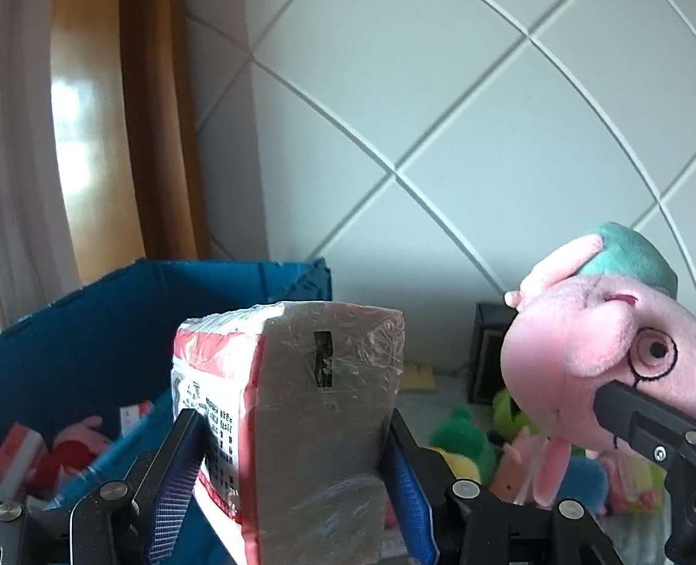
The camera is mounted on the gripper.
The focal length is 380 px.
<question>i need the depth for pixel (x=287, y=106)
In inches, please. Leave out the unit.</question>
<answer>29.3</answer>
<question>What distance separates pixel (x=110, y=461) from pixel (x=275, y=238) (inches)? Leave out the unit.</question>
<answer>27.6</answer>
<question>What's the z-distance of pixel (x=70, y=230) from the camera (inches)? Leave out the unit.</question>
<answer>32.6</answer>
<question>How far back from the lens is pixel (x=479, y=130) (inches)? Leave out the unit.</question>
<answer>26.2</answer>
